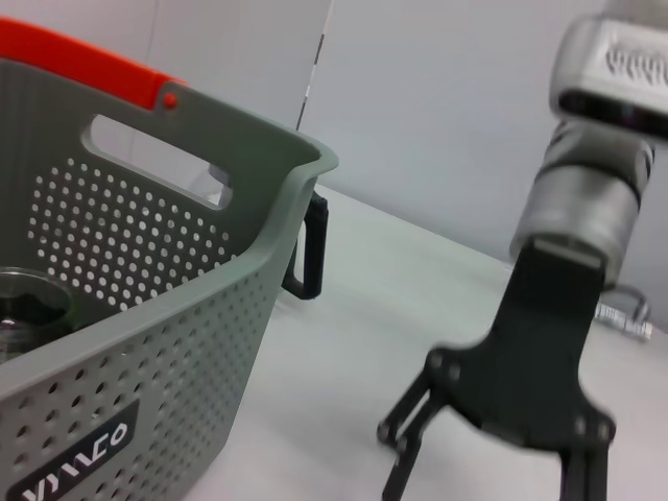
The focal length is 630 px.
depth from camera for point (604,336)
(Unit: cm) Estimated at 75.3 cm.
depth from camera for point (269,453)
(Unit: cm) Estimated at 39.6 cm.
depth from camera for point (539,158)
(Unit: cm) Estimated at 87.3 cm.
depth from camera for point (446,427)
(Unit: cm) Estimated at 48.1 cm.
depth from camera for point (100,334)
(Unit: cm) Estimated at 19.0 cm.
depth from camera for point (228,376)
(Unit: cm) Estimated at 32.0 cm.
